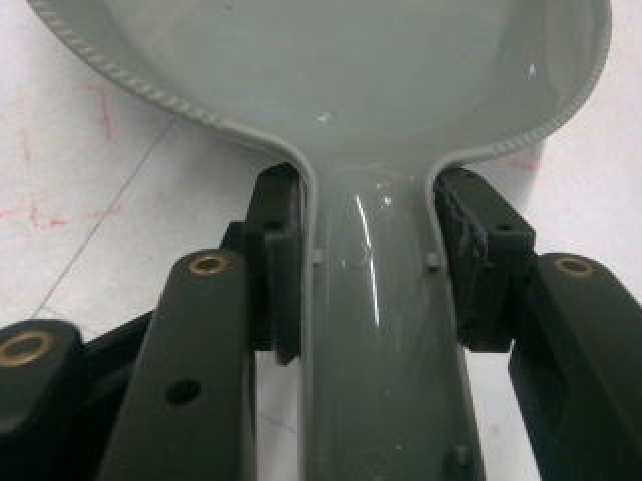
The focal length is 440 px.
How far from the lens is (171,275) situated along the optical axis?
75 millimetres

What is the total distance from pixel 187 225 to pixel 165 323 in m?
0.070

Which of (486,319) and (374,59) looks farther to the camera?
(374,59)

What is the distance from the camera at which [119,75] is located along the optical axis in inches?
3.69

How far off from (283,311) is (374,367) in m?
0.020

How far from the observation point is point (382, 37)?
14.5cm

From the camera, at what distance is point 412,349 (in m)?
0.083

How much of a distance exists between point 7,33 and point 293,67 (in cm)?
8.9

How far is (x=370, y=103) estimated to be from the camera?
0.135 metres

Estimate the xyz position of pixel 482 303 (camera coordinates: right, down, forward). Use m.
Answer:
(0.031, 0.012, 0.082)

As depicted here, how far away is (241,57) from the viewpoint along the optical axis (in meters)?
0.129

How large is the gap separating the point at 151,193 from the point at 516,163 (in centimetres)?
12.4

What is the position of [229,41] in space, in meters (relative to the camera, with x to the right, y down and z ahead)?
(-0.027, -0.060, 0.130)

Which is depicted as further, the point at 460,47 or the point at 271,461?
the point at 460,47

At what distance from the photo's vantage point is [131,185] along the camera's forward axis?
131 millimetres

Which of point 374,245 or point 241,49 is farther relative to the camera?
point 241,49

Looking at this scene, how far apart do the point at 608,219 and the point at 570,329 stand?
0.396 ft

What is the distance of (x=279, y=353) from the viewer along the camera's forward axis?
0.086 meters

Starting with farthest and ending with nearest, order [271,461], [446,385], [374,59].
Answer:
1. [374,59]
2. [271,461]
3. [446,385]

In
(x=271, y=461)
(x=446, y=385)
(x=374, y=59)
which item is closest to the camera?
(x=446, y=385)

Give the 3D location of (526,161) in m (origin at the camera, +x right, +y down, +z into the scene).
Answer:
(0.075, -0.029, 0.155)

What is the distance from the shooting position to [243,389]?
0.180 feet

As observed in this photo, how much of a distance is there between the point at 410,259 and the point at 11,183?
0.375 feet
